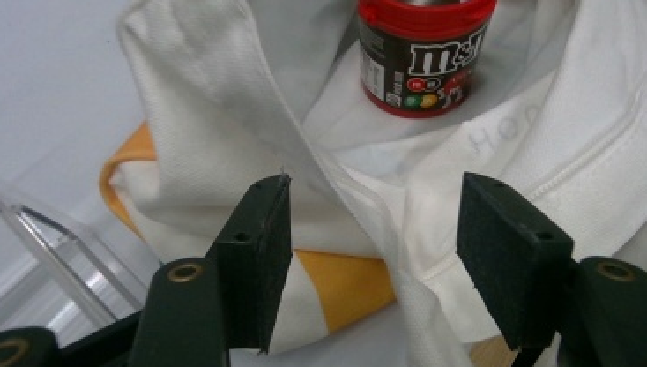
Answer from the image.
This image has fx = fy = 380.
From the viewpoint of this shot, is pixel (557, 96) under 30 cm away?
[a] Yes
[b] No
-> a
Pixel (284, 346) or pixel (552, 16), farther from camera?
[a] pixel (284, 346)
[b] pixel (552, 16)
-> b
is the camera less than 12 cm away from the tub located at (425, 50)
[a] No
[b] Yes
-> a
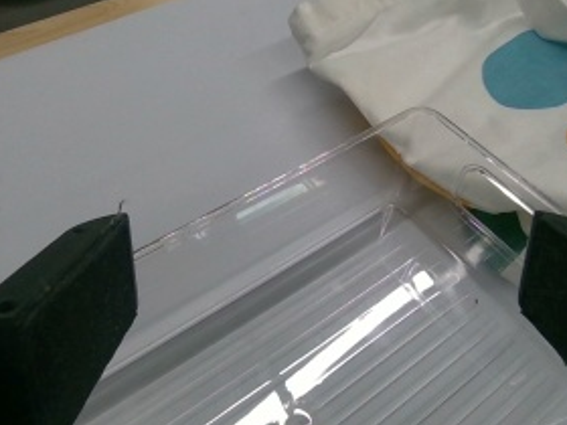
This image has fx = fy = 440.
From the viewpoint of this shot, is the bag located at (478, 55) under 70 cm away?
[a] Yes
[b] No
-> a
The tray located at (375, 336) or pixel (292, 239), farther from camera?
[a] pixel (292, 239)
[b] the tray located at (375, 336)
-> a
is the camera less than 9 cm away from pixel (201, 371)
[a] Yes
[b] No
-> b
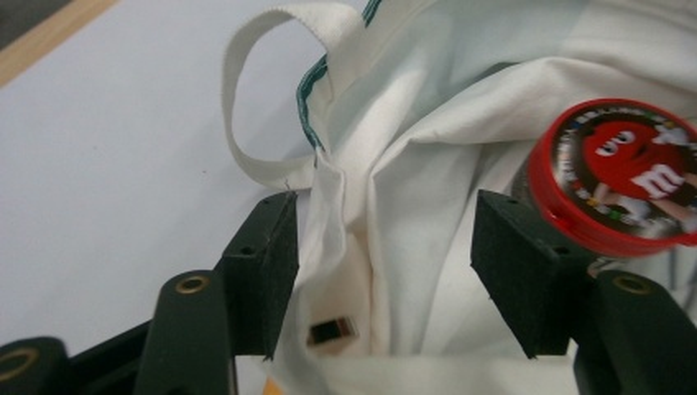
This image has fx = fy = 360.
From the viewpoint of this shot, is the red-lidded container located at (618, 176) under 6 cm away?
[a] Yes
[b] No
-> b
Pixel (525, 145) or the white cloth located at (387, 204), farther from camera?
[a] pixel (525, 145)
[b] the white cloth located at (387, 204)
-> a
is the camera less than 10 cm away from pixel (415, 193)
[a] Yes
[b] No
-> b
